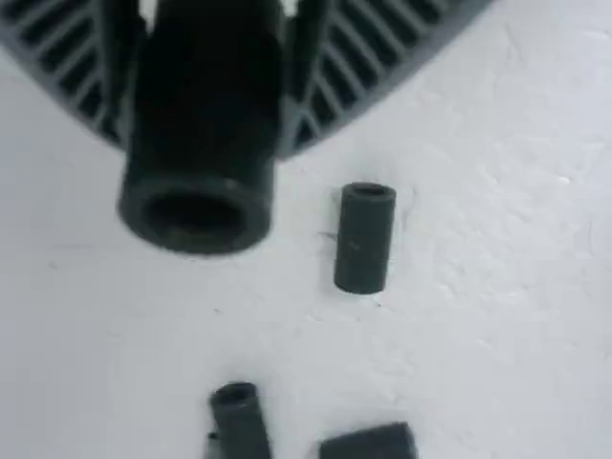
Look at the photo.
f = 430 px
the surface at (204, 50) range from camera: 3.0in.
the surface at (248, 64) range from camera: 3.1in.
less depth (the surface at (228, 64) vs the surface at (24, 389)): The surface at (228, 64).
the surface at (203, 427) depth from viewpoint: 9.1in.
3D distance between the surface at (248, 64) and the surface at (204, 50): 0.3in.
